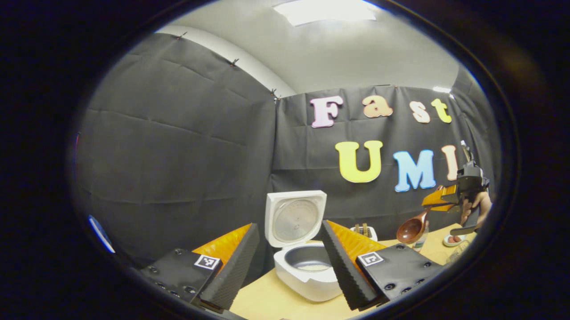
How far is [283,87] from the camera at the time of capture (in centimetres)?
293.8

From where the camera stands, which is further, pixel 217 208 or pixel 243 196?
pixel 243 196

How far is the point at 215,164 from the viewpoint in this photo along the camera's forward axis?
0.80 m

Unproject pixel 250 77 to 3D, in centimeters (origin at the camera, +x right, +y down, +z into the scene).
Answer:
(-35.0, -91.9, 110.0)

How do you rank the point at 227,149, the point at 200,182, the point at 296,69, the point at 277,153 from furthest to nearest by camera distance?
the point at 296,69 → the point at 277,153 → the point at 227,149 → the point at 200,182

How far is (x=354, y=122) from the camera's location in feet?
3.27

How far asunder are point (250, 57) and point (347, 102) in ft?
8.14

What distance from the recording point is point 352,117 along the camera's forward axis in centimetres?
101.3

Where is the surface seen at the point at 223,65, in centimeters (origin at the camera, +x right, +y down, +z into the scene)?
(-50.9, -88.4, 80.1)

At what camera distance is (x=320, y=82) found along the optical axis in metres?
2.68

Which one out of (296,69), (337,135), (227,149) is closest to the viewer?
(227,149)

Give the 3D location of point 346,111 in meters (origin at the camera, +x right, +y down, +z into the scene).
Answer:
(0.505, -0.488, 1.056)

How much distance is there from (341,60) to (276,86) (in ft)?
5.11

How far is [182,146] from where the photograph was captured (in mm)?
606

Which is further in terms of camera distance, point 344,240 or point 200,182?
point 200,182

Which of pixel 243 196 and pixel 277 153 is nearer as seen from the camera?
pixel 243 196

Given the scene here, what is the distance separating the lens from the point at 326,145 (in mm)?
1066

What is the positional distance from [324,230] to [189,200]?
767 mm

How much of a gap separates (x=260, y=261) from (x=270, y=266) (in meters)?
0.13

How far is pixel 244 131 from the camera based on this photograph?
1.03m

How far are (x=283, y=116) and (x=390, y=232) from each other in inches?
58.07

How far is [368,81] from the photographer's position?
2112 millimetres

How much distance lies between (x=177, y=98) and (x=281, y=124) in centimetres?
96.8
